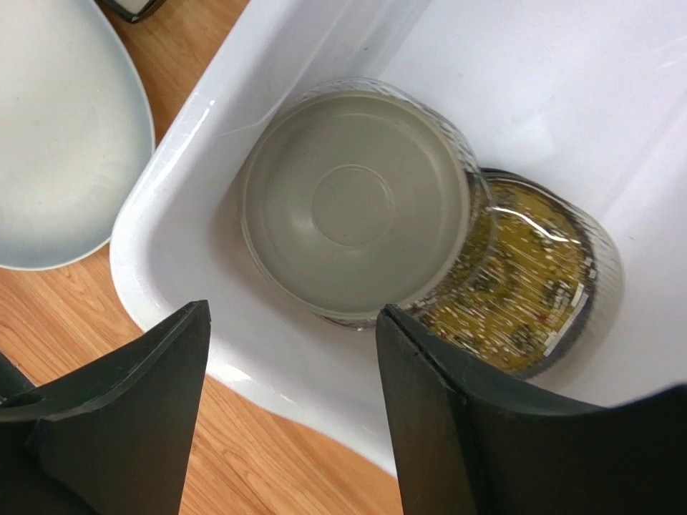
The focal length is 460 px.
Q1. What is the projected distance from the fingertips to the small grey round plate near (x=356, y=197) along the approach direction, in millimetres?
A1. 135 mm

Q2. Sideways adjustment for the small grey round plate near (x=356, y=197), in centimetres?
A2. 4.2 cm right

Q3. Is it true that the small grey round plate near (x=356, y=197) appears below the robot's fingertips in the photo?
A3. no

